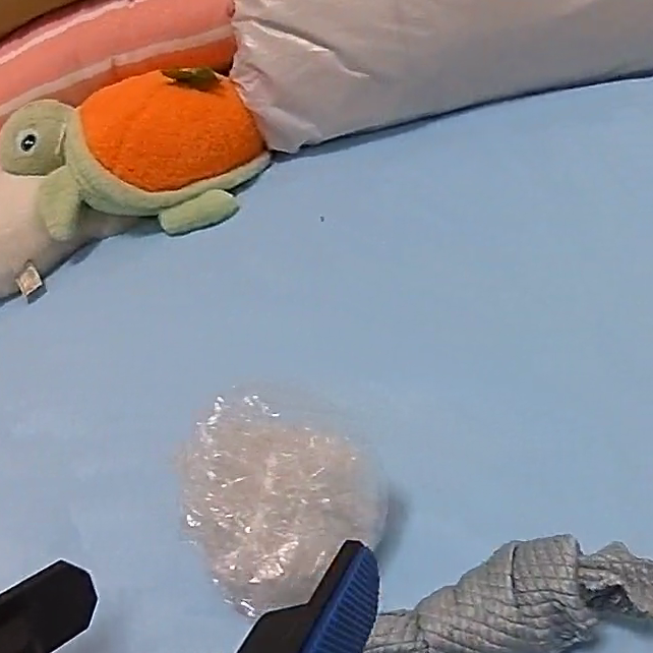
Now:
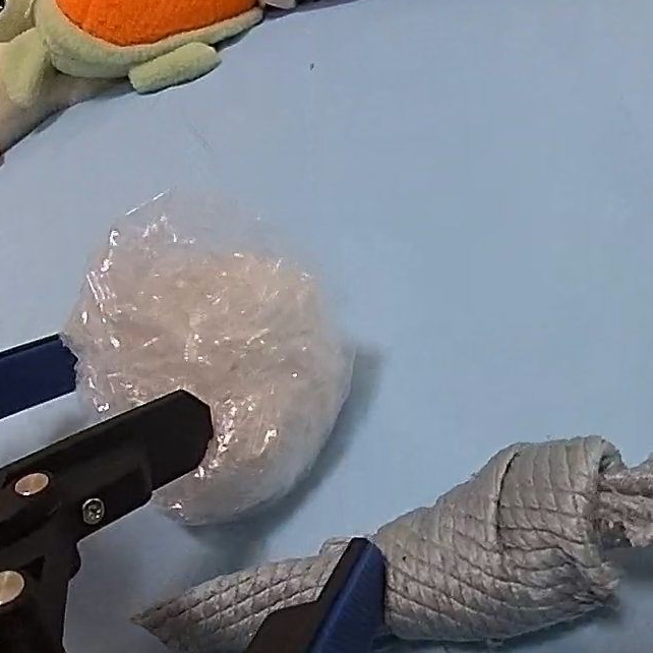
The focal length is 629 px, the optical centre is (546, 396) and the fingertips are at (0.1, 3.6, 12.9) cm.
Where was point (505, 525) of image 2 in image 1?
[517, 589]
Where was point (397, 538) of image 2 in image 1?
[439, 602]
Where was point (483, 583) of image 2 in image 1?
[505, 627]
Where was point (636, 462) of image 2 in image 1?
[593, 552]
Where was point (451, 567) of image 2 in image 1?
[482, 618]
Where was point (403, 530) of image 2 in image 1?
[443, 597]
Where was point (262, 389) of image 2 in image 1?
[316, 529]
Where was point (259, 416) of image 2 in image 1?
[313, 549]
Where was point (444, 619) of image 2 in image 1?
out of view
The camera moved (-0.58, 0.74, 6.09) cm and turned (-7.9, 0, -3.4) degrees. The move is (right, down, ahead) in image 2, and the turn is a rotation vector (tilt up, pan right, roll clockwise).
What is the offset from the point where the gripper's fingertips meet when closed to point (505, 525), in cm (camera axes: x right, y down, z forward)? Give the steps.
In image 1: (517, 589)
Lens distortion: too large to triangulate
Depth by eye ~ 11.3 cm
Right of the camera = (x - centre x) * depth / focal length = (505 - 546) * 11.3 / 629 = -0.7 cm
Down from the camera = (y - centre y) * depth / focal length = (525 - 396) * 11.3 / 629 = 2.3 cm
Offset = (right, down, depth) - fingertips = (-0.7, 2.3, 11.3) - (0.1, 3.6, 12.9) = (-0.8, -1.3, -1.6) cm
Between the fingers? maybe
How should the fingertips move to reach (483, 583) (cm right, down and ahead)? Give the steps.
In image 1: (505, 627)
Lens distortion: too large to triangulate
Depth by eye ~ 11.0 cm
Right of the camera ~ -1.2 cm
Down from the camera ~ 3.4 cm
Offset = (right, down, depth) - fingertips = (-1.2, 3.4, 11.0) - (0.1, 3.6, 12.9) = (-1.3, -0.2, -1.9) cm
Between the fingers? yes
